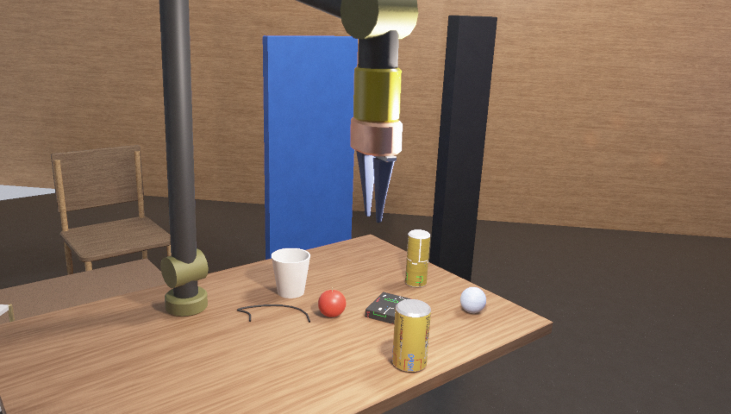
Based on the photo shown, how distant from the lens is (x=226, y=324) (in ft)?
4.175

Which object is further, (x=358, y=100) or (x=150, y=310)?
(x=150, y=310)

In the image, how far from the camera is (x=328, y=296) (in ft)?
4.267

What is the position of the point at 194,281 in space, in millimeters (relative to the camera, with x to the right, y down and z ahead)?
(-368, 160, 1304)

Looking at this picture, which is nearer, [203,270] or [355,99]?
[355,99]

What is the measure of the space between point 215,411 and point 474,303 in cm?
60.3

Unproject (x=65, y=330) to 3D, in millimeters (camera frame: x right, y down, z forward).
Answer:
(-604, 250, 1225)

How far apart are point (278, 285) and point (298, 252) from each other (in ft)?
0.310

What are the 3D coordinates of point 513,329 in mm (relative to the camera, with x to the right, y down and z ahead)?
(317, 262, 1303)

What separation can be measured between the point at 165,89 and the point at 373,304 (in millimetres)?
623

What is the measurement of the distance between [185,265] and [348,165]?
166.8 cm

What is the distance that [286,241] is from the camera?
9.114 feet

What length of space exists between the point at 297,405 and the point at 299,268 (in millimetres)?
401

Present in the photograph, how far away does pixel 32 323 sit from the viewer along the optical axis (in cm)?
124.9

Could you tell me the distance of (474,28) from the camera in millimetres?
2801

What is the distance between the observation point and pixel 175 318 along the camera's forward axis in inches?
50.73

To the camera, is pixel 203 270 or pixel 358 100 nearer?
pixel 358 100

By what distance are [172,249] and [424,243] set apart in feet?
1.867

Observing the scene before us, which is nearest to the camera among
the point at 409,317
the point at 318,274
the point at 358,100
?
the point at 358,100

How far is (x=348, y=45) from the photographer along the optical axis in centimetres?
270.1

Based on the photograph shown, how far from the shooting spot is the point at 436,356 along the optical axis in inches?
46.73

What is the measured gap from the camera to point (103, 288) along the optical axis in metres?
2.576

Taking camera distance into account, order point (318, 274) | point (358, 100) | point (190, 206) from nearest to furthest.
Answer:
point (358, 100) < point (190, 206) < point (318, 274)
